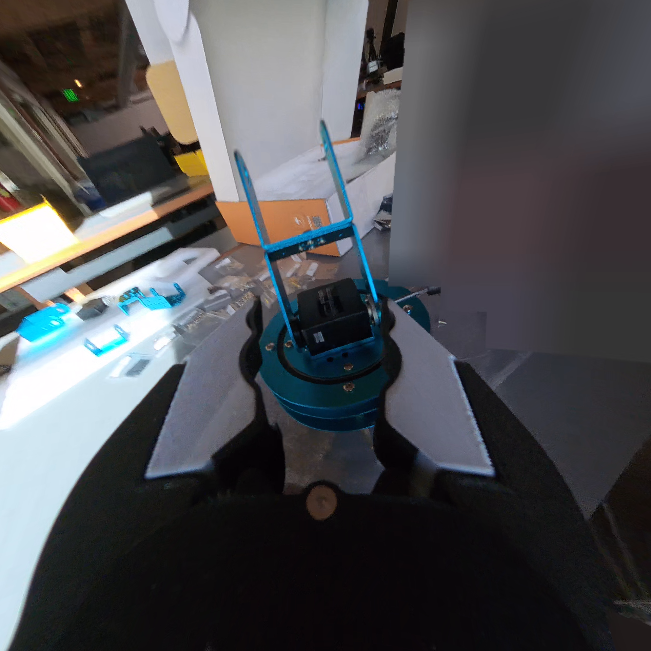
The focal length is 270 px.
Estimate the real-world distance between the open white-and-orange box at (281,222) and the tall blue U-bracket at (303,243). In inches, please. 12.2 inches
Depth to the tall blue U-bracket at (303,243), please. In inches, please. 6.4 inches
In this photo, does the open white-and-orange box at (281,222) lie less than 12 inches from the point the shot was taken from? no
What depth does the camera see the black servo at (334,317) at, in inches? 6.3 inches
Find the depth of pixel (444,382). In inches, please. 3.3 inches
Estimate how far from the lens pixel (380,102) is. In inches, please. 20.3 inches
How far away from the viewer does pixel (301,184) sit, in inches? 20.4 inches
